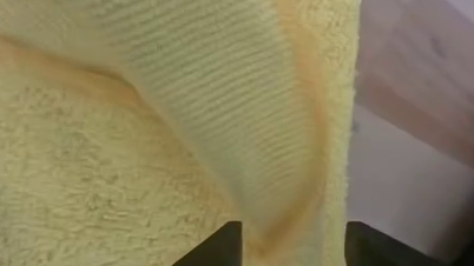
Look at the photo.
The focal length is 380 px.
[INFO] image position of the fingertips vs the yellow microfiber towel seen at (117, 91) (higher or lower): lower
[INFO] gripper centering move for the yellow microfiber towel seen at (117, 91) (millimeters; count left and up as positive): 48, 40
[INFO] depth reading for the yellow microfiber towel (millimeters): 101
